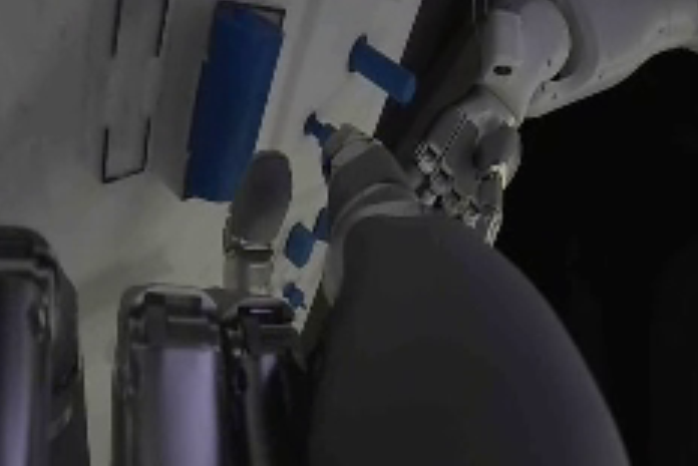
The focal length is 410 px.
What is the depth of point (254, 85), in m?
0.14
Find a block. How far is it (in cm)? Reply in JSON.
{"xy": [233, 94], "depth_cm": 14.1}
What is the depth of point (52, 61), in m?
0.10
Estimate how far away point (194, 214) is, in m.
0.20
